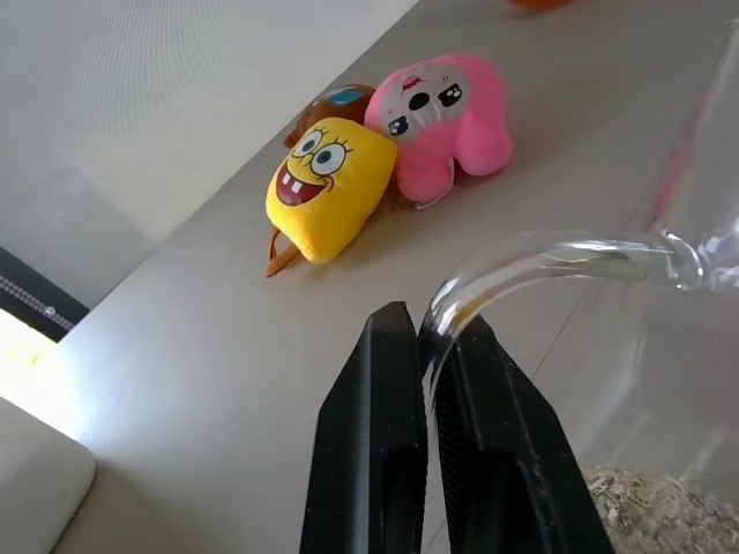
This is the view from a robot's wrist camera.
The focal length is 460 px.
How far away does the point at x=522, y=391 sit from the point where this was shot?

About 69 mm.

How far away does the point at x=602, y=468 sit from the point where this was shot?

About 149 mm.

How far away does the point at x=303, y=362 sit from the point where this was shot?

About 255 mm.

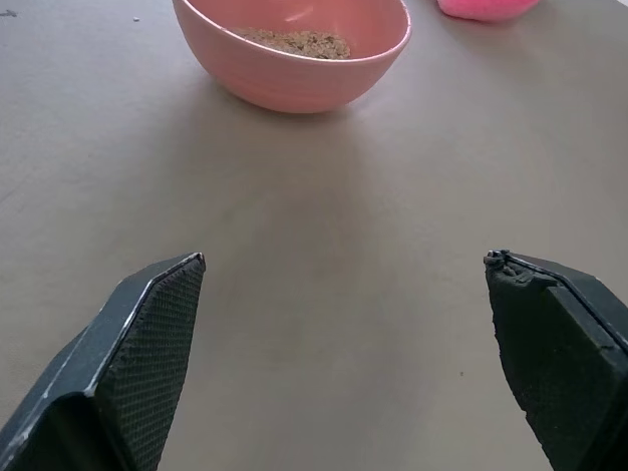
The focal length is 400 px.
How far away does the point at x=416, y=193 sit from the point where this was shot?

About 228 mm.

How far away does the point at x=155, y=417 sit from the point where this was shot?

About 70 mm.

How far away does the point at x=265, y=32 sit from the point where this was shot?

About 254 mm.

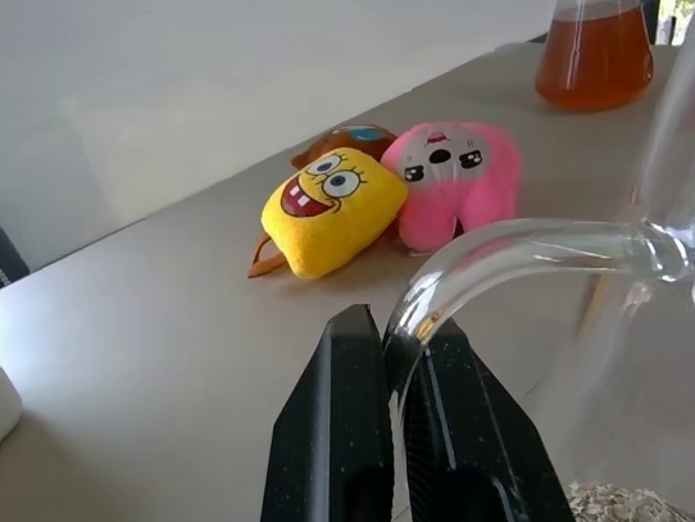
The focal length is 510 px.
How far away does the point at x=440, y=412 sit from the point where this was shot?

About 66 mm.

How far away does the point at x=286, y=448 sit from the point where this was shot?

About 65 mm.

How far away does the point at x=105, y=277 sit from the point where this was shot?

About 411 mm.

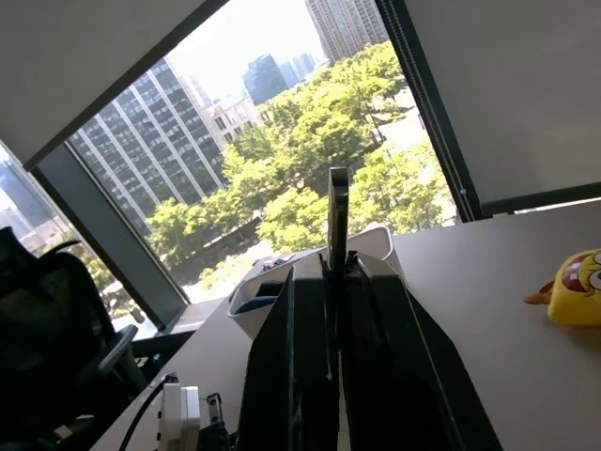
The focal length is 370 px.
How far away does the point at x=555, y=325 sit from the point where this was shot?

About 382 mm.

How far away does the point at x=166, y=372 sit from the point where this was shot?

About 703 mm.

How far away does the point at x=323, y=267 sit from the point where this was shot?

About 86 mm.

